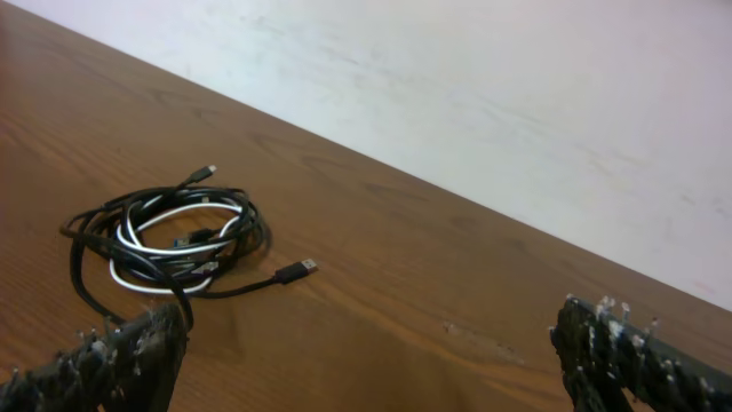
<question>Need depth of the point at <428, 252> from the camera.
a) 12.0 cm
b) 45.1 cm
c) 23.3 cm</question>
<answer>b</answer>
<question>How far from the camera would you say the point at <261, 21> is?
a) 42.0 cm
b) 61.7 cm</question>
<answer>b</answer>
<question>Quick one: depth of the point at <386, 380>?
a) 28.6 cm
b) 60.0 cm
c) 125.8 cm</question>
<answer>a</answer>
